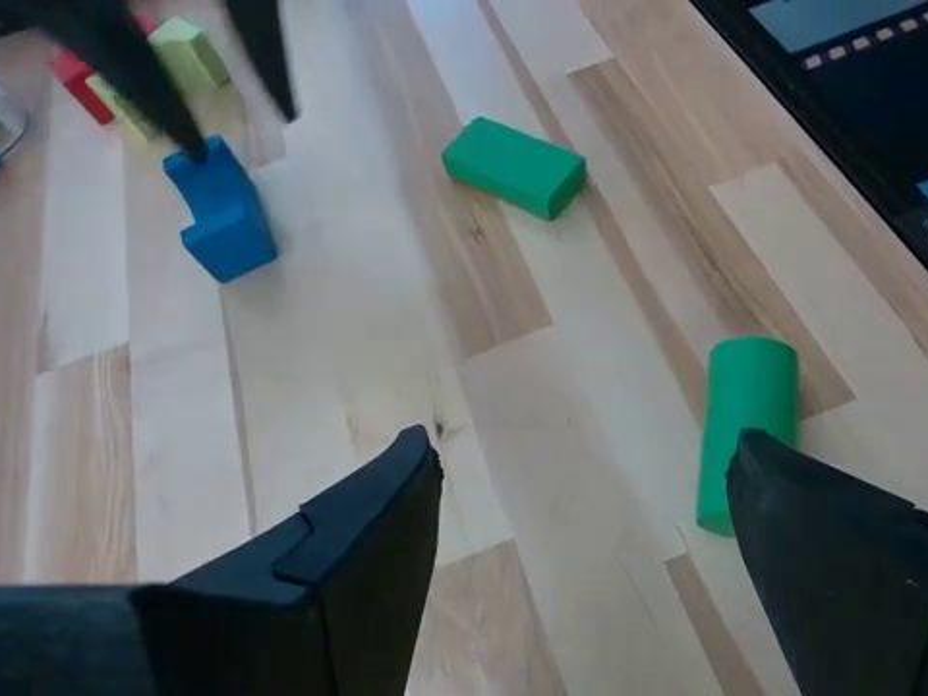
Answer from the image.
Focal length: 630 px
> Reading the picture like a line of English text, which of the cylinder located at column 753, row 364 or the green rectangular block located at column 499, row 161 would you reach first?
the green rectangular block
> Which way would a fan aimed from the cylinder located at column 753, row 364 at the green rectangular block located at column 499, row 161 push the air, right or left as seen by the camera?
left
